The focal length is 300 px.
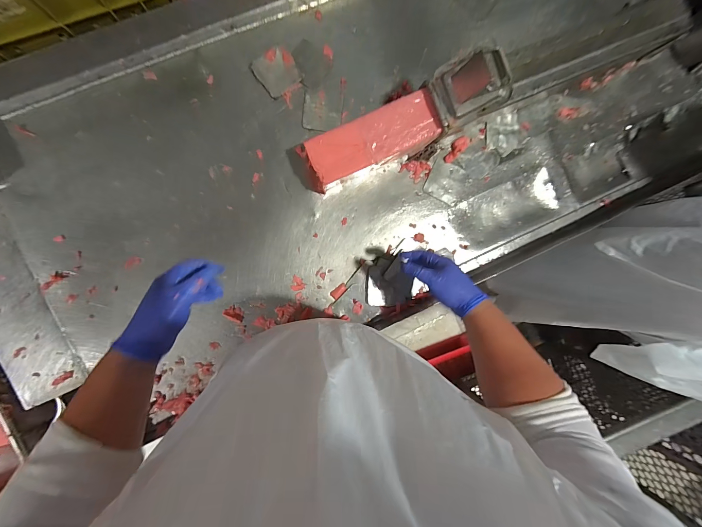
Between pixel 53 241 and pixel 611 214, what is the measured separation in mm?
1161

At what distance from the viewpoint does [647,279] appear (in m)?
0.575

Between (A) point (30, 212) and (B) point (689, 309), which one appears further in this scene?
(A) point (30, 212)

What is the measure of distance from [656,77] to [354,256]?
83.9cm

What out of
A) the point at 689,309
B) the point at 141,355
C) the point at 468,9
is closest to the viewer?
the point at 141,355

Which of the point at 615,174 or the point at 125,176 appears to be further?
the point at 615,174

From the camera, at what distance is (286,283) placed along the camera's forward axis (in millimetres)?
653

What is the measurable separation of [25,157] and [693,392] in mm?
1358

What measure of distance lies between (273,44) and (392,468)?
29.64 inches

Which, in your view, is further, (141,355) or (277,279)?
(277,279)

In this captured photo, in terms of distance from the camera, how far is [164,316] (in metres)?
0.384

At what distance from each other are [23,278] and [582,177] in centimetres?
121.6

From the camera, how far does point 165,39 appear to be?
0.612 meters

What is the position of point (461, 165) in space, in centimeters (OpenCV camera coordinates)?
(25.0, -22.1, 68.6)

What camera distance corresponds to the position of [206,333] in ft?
2.074

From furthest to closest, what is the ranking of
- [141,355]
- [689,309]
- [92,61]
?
1. [92,61]
2. [689,309]
3. [141,355]

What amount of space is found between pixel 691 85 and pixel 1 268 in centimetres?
157.6

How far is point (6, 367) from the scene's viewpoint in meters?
0.616

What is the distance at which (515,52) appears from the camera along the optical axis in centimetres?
57.1

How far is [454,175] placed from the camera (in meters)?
0.684

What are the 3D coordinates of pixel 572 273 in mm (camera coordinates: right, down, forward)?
(530, 23, 726)

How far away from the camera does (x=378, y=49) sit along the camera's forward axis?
662 mm

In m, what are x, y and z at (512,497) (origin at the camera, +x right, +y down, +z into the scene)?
(0.098, 0.141, 0.183)
